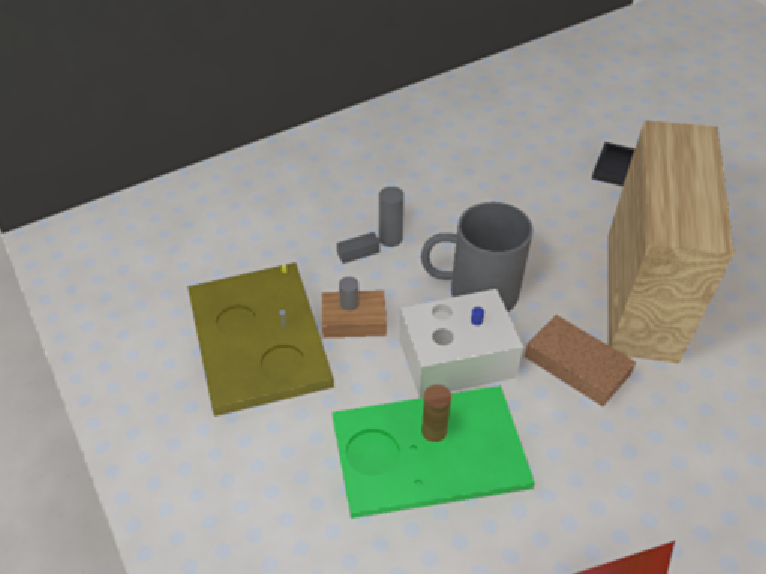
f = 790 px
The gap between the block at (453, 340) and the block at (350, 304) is 1.5 cm.
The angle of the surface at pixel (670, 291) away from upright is 0 degrees.
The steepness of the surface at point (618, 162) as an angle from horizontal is 0 degrees.
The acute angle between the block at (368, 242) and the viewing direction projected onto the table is 67 degrees.
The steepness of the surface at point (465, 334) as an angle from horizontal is 0 degrees.
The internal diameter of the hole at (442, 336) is 2.2 cm.
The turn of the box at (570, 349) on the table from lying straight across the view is 41 degrees.
